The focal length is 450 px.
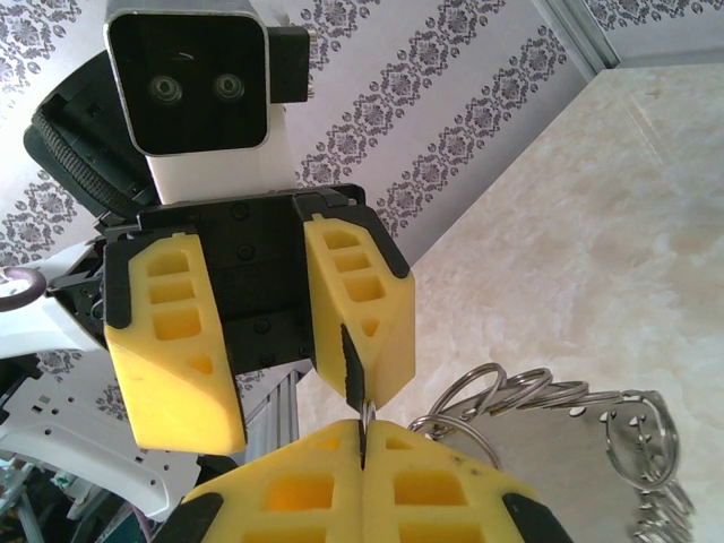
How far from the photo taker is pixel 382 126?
68.9 centimetres

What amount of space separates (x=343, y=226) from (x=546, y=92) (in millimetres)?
702

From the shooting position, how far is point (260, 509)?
6.2 centimetres

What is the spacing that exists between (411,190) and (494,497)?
27.51 inches

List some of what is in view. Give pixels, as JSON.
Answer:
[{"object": "keyring", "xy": [369, 413]}]

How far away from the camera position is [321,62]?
25.22 inches

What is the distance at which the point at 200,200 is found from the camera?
155 mm

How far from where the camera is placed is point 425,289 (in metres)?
0.66

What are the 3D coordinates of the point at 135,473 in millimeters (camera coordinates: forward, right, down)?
(437, -225, 195)

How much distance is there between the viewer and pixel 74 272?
27.7 cm

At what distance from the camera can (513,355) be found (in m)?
0.45

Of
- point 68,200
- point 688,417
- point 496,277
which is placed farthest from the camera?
point 68,200

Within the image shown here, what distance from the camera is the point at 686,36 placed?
541mm

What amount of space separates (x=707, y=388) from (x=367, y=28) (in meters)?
0.59

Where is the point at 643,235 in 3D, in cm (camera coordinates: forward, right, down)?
(42.0, 26.8, -3.8)

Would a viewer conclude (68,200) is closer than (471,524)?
No

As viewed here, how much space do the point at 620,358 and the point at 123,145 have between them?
37.9 centimetres

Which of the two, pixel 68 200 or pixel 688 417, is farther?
pixel 68 200
